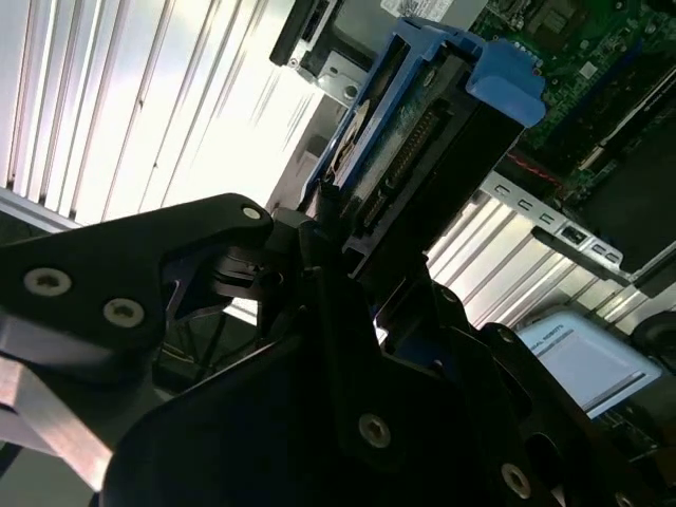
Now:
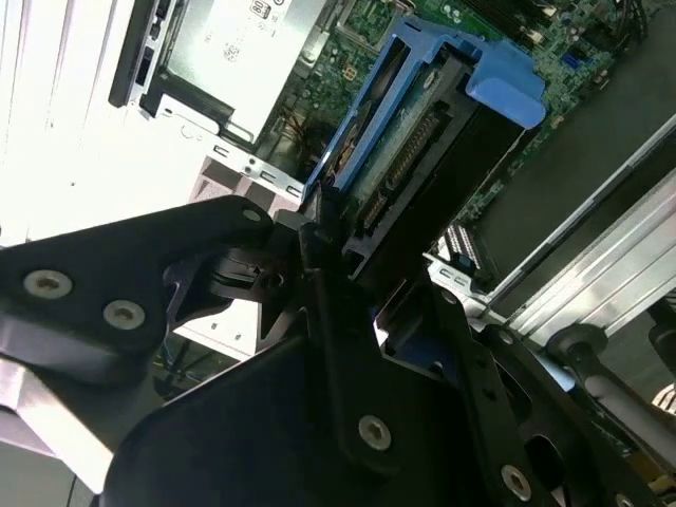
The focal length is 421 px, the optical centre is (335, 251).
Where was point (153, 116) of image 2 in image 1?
[316, 77]
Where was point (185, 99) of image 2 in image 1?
[352, 57]
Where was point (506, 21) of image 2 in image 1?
out of view
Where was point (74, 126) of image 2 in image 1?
[165, 101]
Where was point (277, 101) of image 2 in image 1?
hidden
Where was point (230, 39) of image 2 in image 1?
out of view
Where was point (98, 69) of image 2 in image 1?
[199, 39]
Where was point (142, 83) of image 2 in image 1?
[308, 39]
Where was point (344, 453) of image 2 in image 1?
on the gripper
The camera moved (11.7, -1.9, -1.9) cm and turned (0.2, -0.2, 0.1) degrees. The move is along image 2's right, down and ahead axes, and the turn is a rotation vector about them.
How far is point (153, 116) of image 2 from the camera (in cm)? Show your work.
Match in image 1: (316, 77)
Lens distortion: small
Corrected for the turn = (316, 77) rotated by (-0.2, 0.2, -0.1) degrees = (317, 79)
Shift in x = 317 - 153 = 164 px
Pixels from centre = 317 - 335 = -18 px
Depth = (focal length * move right - pixels from centre * move ahead) / shift = (421 * 11.7 - (-18) * (-1.9)) / 164 = (4925.7 - 34.2) / 164 = 4891.5 / 164 = 29.8 cm
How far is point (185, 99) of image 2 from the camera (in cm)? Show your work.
Match in image 1: (352, 57)
Lens distortion: small
Corrected for the turn = (352, 57) rotated by (-0.2, 0.2, -0.1) degrees = (353, 59)
Shift in x = 353 - 185 = 168 px
Pixels from centre = 353 - 335 = 18 px
Depth = (focal length * move right - pixels from centre * move ahead) / shift = (421 * 11.7 - 18 * (-1.9)) / 168 = (4925.7 - (-34.2)) / 168 = 4959.9 / 168 = 29.5 cm
